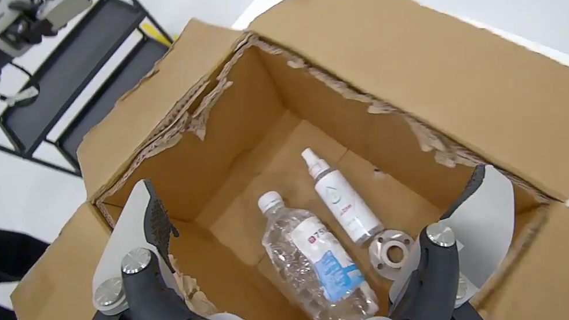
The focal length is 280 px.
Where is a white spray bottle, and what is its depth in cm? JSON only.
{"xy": [338, 197], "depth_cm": 33.5}
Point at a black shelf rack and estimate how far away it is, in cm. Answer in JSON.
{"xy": [71, 47], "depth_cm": 122.5}
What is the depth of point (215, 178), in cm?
39.3
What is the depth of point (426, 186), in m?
0.310
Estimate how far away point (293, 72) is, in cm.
29.9
